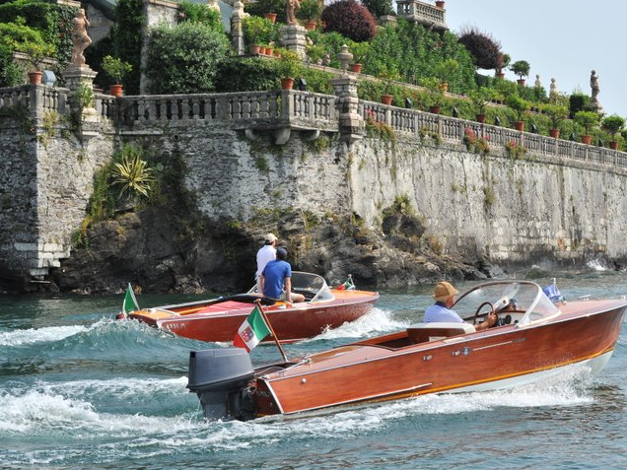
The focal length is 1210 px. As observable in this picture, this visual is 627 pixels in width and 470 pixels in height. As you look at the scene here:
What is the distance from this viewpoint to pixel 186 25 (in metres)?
30.9

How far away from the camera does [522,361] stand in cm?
1543

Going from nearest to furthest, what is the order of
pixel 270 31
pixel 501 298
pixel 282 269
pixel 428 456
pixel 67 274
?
pixel 428 456 < pixel 501 298 < pixel 282 269 < pixel 67 274 < pixel 270 31

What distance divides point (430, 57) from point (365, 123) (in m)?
18.6

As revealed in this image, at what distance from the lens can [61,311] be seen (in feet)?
76.5

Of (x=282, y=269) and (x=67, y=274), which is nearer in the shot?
(x=282, y=269)

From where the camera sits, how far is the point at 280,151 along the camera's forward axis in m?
27.9

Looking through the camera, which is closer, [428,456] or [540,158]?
[428,456]

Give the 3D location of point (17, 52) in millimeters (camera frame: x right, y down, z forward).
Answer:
(-7238, -4456, 29682)

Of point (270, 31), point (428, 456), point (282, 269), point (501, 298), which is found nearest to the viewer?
point (428, 456)

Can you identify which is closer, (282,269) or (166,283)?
(282,269)

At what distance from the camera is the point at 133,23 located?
3158 centimetres

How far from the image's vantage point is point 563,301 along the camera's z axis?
17216mm

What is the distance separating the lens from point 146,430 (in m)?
12.8

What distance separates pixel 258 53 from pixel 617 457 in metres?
21.1

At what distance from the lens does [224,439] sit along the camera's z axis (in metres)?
12.4

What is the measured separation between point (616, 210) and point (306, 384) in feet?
107

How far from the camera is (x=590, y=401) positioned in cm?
1539

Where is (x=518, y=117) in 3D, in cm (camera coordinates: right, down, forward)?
(731, -419, 4318)

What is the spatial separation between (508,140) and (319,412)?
79.9 ft

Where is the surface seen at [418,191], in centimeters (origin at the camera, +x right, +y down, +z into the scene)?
(279, -115, 3207)

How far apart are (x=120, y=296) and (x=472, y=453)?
16.0 m

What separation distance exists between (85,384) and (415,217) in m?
17.6
